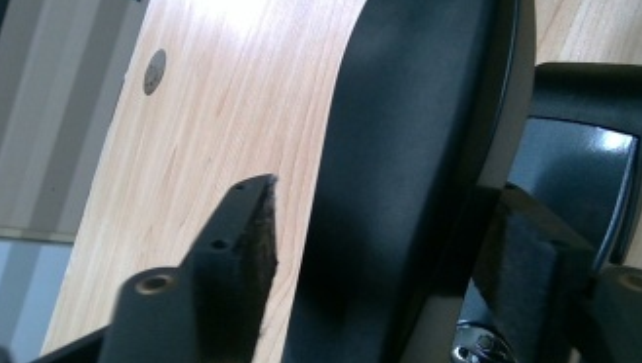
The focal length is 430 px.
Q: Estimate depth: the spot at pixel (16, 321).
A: 127.6 cm
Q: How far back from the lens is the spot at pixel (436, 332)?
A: 6.8 cm
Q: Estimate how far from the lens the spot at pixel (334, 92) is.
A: 7.6 cm
